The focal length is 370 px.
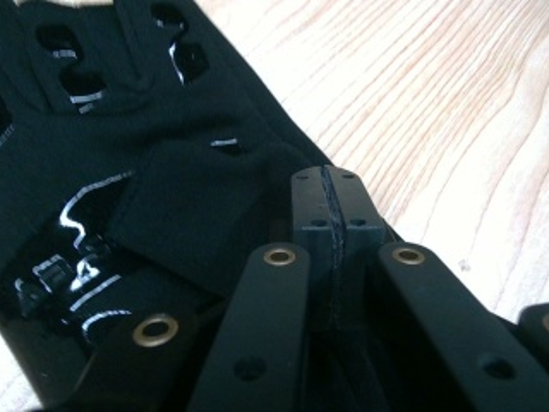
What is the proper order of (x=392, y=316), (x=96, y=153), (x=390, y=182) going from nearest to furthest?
(x=392, y=316) → (x=96, y=153) → (x=390, y=182)

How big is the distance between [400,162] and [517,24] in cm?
9.9

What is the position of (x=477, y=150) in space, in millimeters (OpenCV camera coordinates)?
(76, -21, 134)

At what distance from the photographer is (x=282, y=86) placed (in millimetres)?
136

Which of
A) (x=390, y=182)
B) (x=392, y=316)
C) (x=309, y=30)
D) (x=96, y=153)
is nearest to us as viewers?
(x=392, y=316)

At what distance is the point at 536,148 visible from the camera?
0.137 m

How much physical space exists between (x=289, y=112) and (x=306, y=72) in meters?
0.024

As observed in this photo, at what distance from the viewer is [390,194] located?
0.124 m

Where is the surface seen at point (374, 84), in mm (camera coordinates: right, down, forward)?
(39, -46, 140)

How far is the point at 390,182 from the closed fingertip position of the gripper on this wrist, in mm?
30

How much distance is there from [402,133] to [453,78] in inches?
1.49

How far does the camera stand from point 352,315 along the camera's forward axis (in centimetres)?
8.7

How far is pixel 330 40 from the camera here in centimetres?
14.6

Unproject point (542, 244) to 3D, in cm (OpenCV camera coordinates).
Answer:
(9.2, 1.3, 12.2)

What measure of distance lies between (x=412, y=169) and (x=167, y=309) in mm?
97

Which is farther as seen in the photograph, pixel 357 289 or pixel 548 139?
pixel 548 139

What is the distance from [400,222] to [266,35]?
0.088 metres

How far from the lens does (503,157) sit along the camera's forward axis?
0.134 metres

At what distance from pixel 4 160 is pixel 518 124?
0.170 meters

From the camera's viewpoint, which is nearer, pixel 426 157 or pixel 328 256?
pixel 328 256

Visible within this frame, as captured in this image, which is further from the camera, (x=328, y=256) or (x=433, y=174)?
(x=433, y=174)

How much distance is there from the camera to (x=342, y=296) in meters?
0.086

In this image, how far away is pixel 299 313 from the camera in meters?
0.061

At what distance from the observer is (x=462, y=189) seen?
0.416 feet

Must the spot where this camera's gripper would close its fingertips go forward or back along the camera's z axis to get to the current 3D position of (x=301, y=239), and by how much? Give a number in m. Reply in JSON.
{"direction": "back", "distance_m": 0.029}

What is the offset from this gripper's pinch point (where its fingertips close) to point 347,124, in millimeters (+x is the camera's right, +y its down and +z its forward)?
(9, -36, 20)

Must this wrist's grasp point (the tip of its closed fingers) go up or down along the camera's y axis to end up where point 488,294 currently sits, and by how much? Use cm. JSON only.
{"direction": "down", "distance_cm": 2.2}
